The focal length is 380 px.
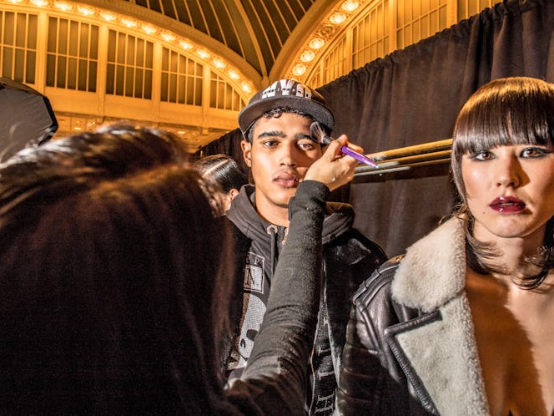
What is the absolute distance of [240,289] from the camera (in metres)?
1.19

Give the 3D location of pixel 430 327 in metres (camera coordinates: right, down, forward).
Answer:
(0.40, 0.31, 0.97)

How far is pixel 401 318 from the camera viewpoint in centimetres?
102

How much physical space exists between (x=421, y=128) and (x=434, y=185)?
0.38m

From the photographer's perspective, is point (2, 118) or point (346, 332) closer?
point (2, 118)

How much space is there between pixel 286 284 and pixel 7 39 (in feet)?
28.4

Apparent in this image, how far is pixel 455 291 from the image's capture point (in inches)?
38.2

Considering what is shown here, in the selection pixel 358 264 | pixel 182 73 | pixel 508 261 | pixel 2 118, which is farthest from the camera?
pixel 182 73

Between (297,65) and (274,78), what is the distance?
0.84 m

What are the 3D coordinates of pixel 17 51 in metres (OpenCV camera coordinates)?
(-4.76, -2.88, 7.08)

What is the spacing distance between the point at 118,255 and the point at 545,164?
3.15 ft

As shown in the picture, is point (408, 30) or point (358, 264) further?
point (408, 30)

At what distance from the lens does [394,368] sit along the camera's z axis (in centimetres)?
101

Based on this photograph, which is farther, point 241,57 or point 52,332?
point 241,57

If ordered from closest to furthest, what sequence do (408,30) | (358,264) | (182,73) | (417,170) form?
(358,264) < (417,170) < (408,30) < (182,73)

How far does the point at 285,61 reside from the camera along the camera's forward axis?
7.74 meters

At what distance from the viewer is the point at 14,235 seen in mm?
357

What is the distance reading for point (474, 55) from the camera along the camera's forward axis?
6.70ft

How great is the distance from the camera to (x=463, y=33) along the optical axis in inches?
84.2

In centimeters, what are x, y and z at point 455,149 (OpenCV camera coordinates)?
(48, -16, 100)

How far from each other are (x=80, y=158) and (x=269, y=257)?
2.92 ft

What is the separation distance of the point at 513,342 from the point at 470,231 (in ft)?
1.02

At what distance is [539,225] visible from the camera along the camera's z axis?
36.1 inches
